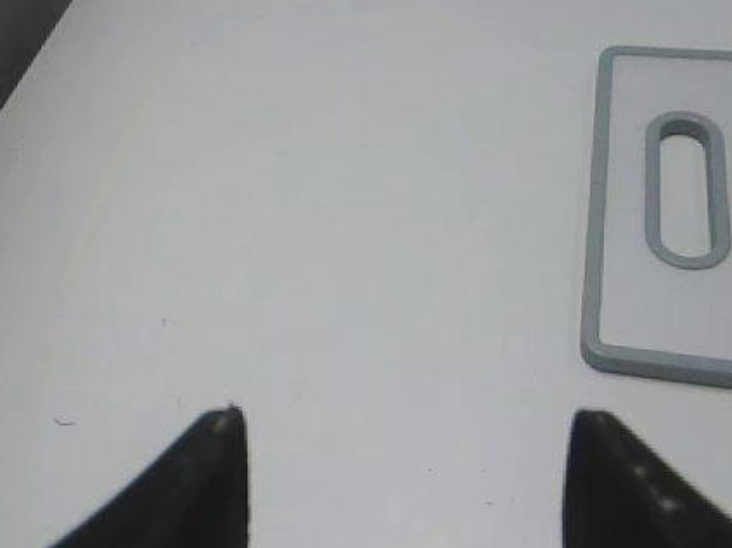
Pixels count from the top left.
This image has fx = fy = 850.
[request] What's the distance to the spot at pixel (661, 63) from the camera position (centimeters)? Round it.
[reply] 50 cm
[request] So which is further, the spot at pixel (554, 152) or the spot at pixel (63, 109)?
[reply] the spot at pixel (63, 109)
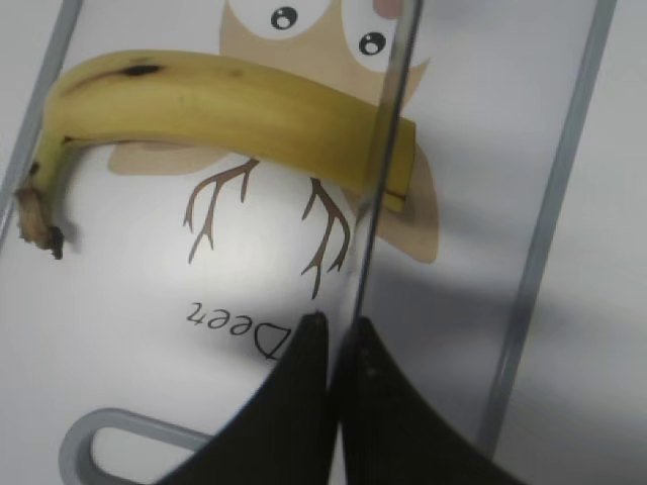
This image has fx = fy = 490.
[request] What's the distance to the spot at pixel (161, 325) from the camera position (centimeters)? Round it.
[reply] 20 cm
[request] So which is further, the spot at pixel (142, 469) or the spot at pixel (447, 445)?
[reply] the spot at pixel (142, 469)
